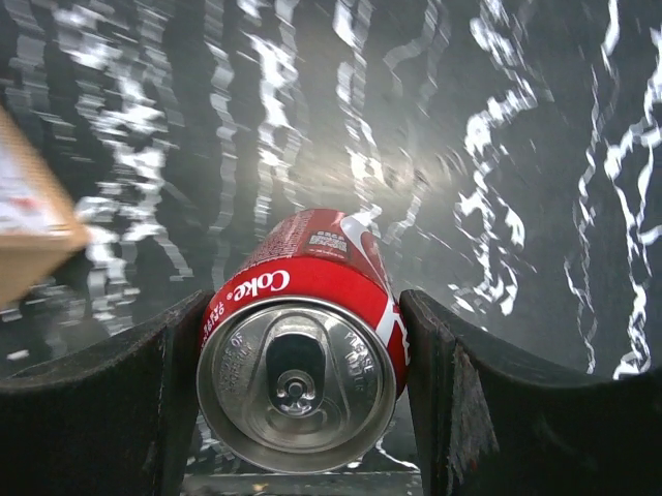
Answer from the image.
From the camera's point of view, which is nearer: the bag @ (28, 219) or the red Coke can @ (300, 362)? red Coke can
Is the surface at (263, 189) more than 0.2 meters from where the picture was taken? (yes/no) yes
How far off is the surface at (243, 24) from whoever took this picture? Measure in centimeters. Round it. 29
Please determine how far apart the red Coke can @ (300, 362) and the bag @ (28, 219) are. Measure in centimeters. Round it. 26
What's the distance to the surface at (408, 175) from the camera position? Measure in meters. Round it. 0.30
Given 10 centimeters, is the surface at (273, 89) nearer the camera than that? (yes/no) no
